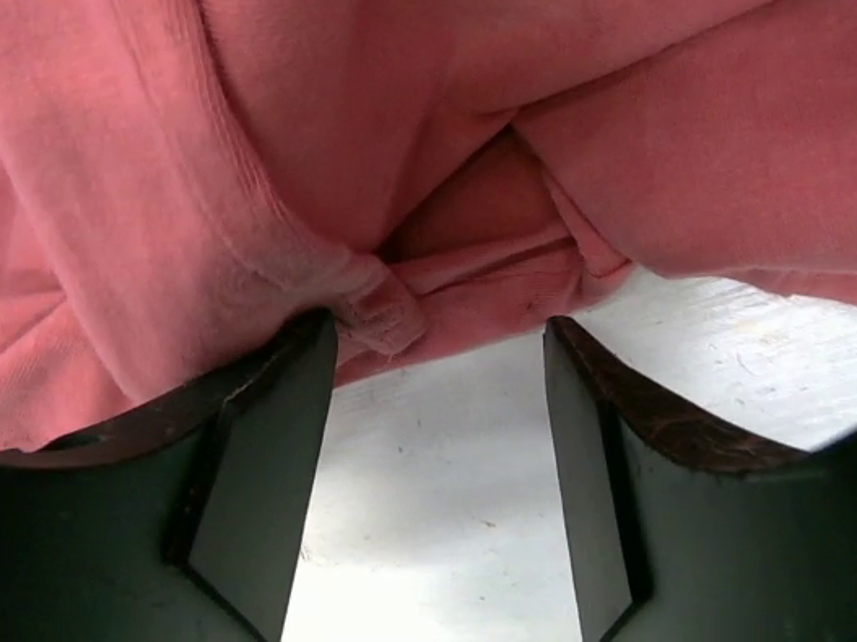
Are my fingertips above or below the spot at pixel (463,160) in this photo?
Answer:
below
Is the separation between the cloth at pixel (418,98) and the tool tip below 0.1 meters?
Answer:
yep
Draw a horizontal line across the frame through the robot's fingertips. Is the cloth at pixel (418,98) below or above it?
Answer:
above
